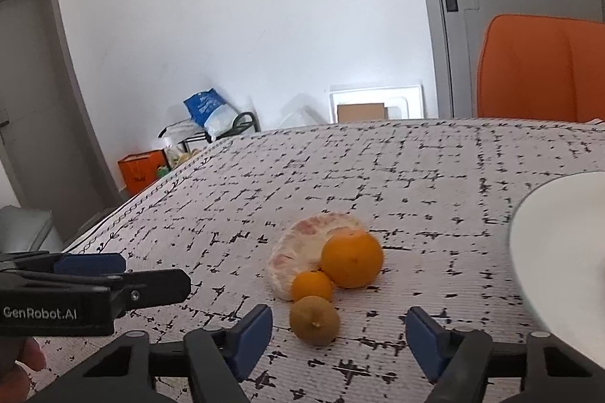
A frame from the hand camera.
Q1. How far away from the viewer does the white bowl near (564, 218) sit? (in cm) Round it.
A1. 20

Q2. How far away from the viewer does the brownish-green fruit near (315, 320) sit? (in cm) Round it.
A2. 18

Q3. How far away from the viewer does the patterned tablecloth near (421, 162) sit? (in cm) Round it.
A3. 36

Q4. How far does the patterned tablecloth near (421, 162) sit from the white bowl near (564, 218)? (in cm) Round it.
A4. 18

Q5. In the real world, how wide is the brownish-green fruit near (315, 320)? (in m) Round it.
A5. 0.03

